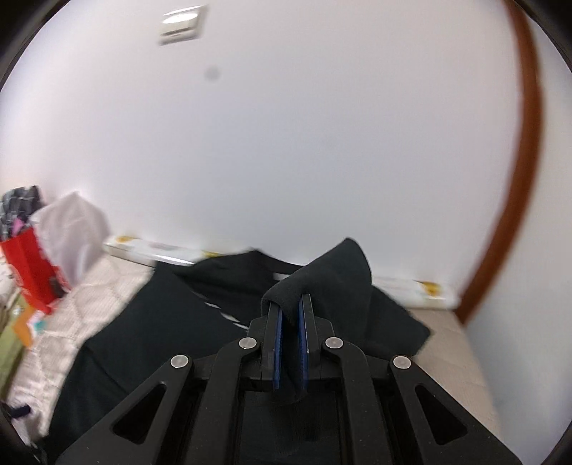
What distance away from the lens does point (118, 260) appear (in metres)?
0.395

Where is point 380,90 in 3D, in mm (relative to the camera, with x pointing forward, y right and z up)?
(268, 144, 247)

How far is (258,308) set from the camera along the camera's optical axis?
1.190ft

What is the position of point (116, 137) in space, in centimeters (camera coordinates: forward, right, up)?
(30.8, -36.2, 22.3)

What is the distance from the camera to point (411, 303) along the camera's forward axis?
1.396 feet

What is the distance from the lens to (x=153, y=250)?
0.401 m

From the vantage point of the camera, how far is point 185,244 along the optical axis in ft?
1.410

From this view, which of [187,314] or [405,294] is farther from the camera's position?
[405,294]

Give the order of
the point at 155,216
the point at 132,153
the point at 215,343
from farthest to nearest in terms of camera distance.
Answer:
the point at 155,216 → the point at 132,153 → the point at 215,343

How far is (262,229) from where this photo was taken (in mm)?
408

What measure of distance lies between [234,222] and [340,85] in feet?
1.003

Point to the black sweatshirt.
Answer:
(321, 271)

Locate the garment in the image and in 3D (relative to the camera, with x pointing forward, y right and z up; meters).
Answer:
[161, 322], at (0.286, -0.203, -0.122)

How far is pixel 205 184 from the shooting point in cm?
36.5

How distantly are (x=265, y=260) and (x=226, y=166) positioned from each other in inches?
7.26

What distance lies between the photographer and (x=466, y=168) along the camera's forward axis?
315 millimetres

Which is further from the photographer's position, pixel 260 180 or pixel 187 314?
pixel 260 180

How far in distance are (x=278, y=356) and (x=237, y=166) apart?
336mm

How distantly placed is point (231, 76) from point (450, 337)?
0.674 metres
